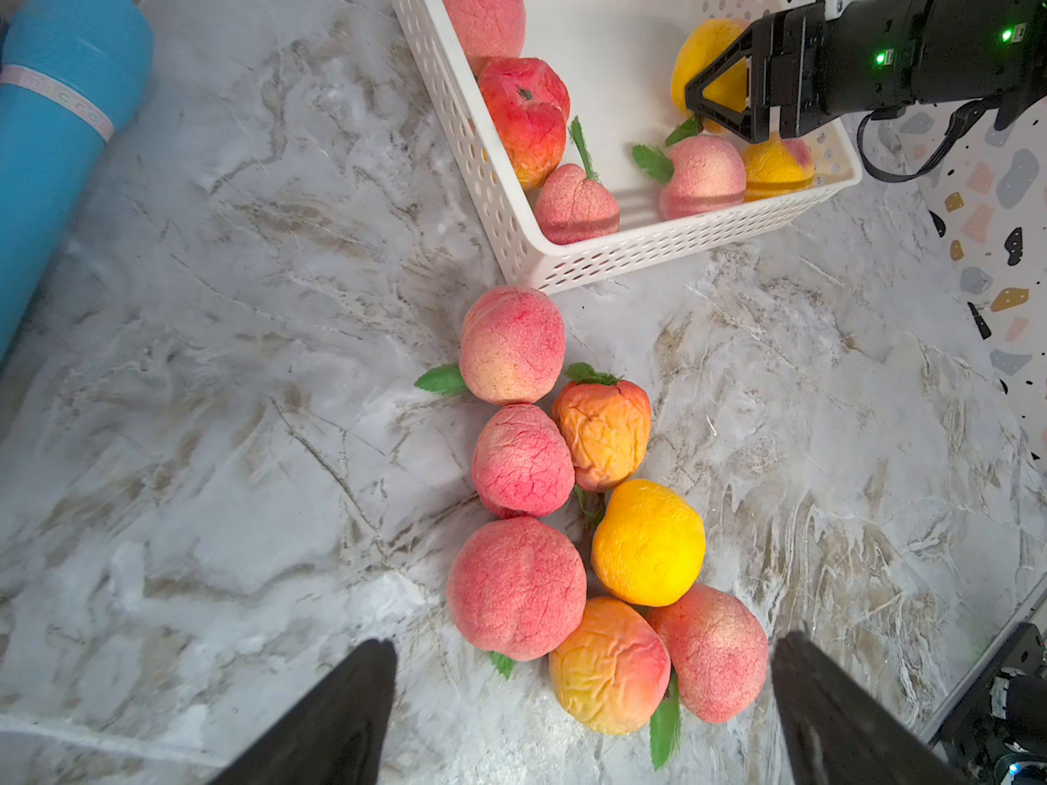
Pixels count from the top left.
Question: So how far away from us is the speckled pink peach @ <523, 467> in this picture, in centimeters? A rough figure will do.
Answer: Maybe 23 centimeters.

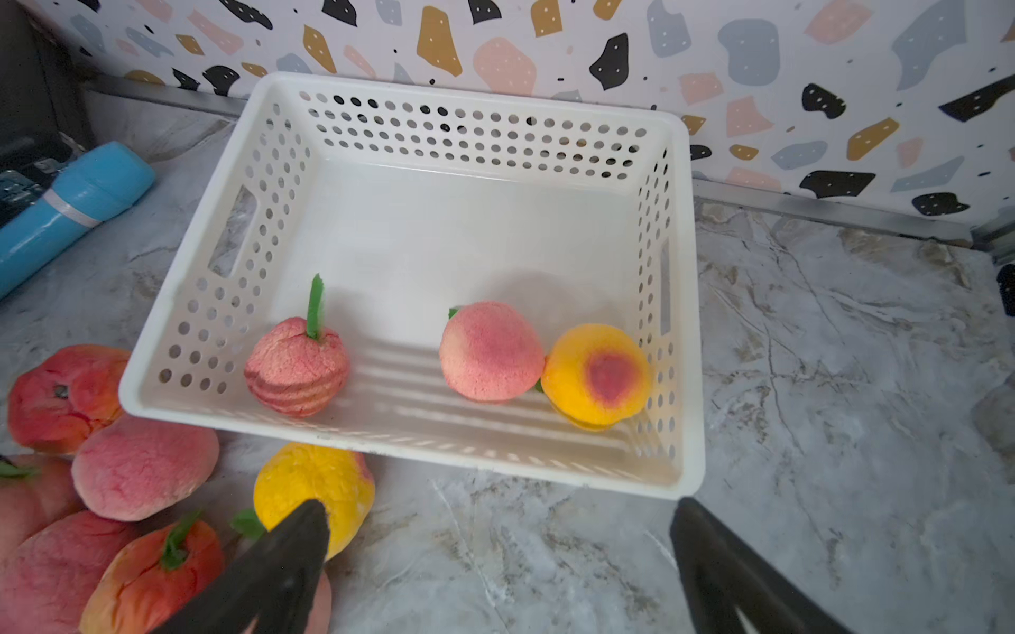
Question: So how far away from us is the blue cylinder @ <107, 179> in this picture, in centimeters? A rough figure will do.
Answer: Maybe 31 centimeters.

